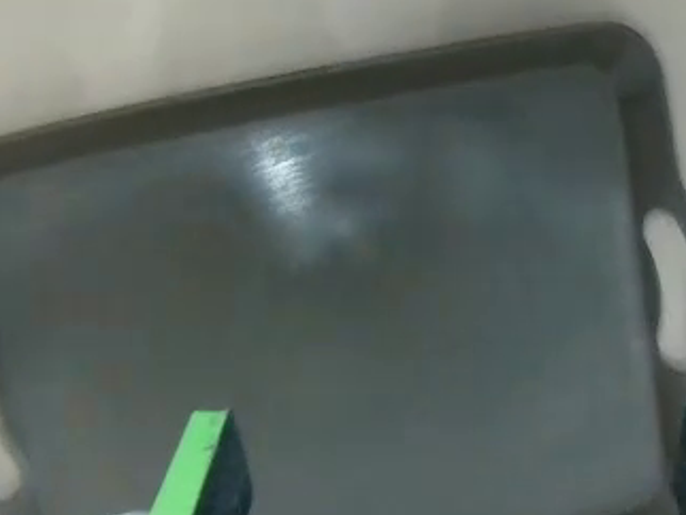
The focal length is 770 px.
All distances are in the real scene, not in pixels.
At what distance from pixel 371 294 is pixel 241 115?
0.11m

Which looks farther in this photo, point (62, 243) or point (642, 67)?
point (62, 243)

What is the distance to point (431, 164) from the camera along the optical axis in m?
0.38

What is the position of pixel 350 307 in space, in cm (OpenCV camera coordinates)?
(0.3, 2.5, 39.1)

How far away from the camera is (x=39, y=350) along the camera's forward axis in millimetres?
394

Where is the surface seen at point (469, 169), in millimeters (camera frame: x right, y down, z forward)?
(63, -44, 380)

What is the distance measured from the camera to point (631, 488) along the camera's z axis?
410mm

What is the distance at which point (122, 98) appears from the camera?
0.38m

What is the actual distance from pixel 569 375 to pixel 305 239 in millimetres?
157

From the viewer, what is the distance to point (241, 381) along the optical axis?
39.7cm

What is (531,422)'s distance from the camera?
0.40m

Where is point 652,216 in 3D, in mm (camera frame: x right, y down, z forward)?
(160, -21, 378)

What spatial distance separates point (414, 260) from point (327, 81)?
99 millimetres

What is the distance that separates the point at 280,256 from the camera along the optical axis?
1.270ft

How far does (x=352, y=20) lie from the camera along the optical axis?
0.37 m

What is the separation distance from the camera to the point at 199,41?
1.223 feet

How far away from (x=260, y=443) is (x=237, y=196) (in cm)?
13.0

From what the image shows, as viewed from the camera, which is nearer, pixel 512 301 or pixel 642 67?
pixel 642 67

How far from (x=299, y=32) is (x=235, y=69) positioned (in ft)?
0.12

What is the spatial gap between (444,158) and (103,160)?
0.565 ft

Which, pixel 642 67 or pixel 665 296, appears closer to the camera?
pixel 642 67
